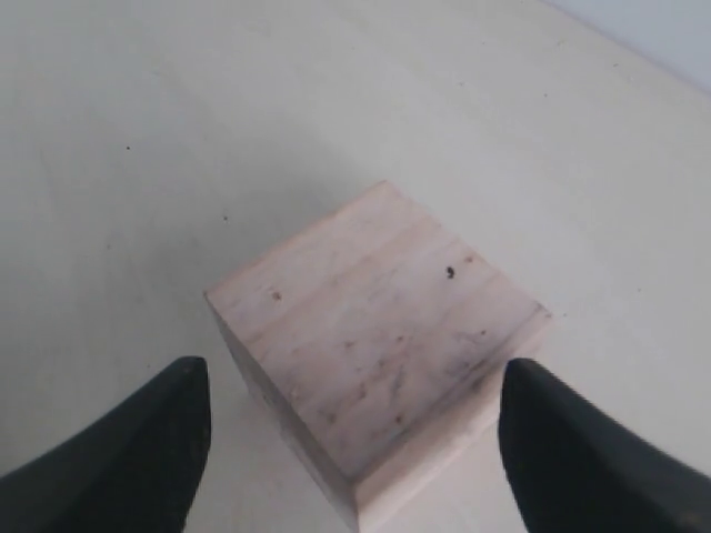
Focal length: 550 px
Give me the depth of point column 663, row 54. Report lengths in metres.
0.281
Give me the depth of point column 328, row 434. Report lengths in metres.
0.111
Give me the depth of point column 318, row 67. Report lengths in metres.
0.297
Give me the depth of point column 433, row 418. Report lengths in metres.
0.113
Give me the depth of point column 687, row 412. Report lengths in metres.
0.175
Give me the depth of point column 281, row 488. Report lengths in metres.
0.166
